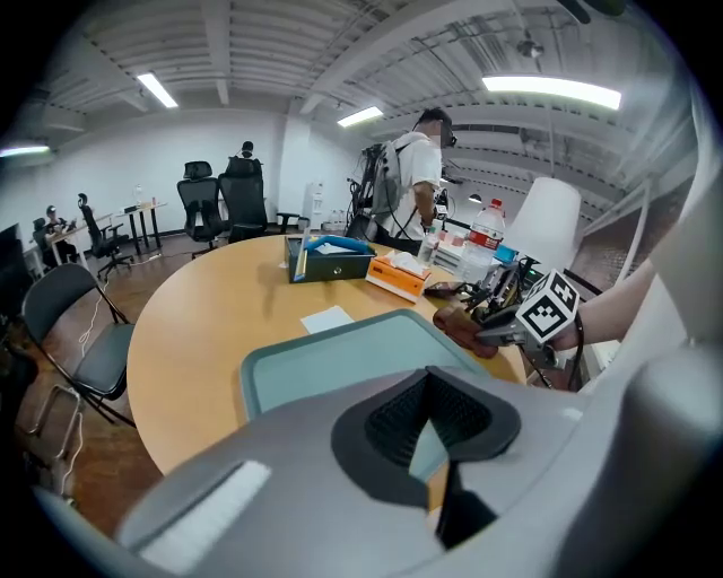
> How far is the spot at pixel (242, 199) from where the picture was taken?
1.18 m
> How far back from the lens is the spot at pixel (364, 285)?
0.47 m
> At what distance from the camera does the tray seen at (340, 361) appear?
0.24 m
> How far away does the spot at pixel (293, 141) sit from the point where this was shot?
2.66 m
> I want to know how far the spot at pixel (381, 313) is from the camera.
0.37 m
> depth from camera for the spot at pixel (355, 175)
3.77 m
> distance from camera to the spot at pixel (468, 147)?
2.92 m
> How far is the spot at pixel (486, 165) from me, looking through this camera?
3.17 m
